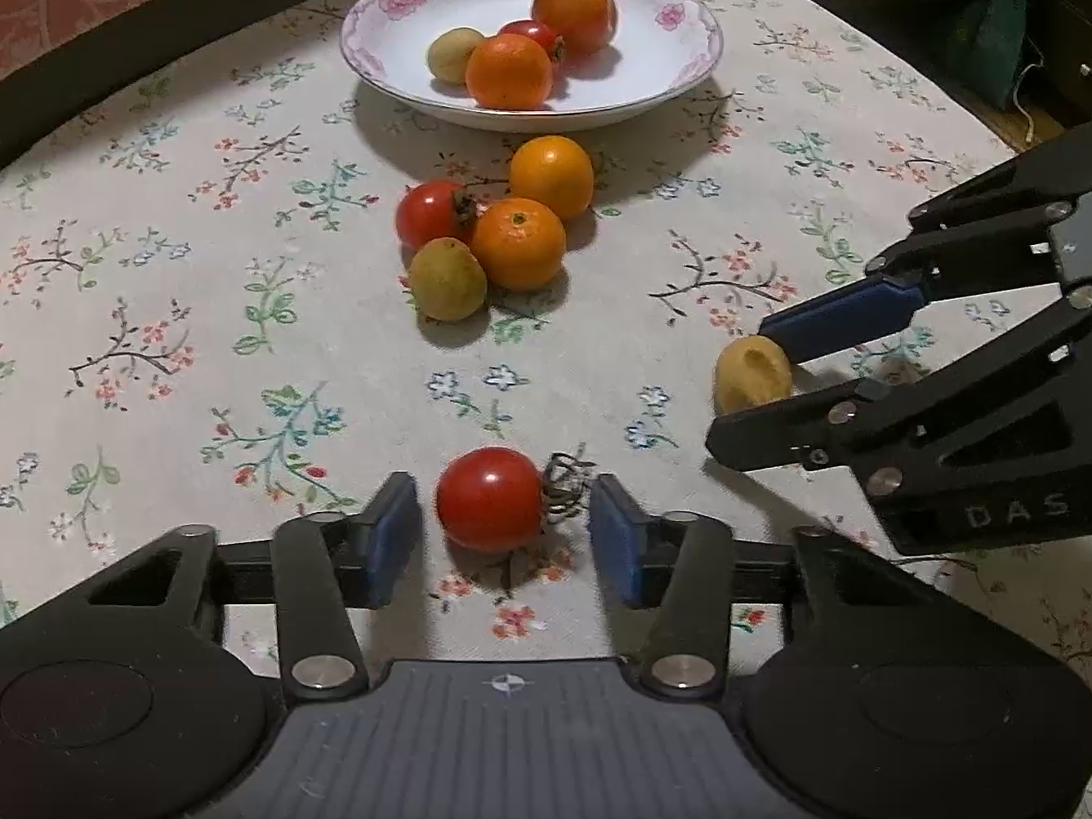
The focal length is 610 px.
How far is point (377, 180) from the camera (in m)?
0.24
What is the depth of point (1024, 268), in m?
0.12
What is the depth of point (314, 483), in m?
0.17
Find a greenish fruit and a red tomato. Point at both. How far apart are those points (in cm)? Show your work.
Greenish fruit: pixel (447, 281), depth ≈ 18.7 cm
Red tomato: pixel (491, 498), depth ≈ 14.3 cm
Gap across the image ≈ 5.8 cm
Depth gap = 18.7 − 14.3 = 4.4 cm
Straight-line distance = √(gap across the image² + depth gap²) = √(5.8² + 4.4²) = 7.3 cm
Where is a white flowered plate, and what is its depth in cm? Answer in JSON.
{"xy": [379, 43], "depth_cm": 27.1}
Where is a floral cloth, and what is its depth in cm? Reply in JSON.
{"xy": [142, 304], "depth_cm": 20.6}
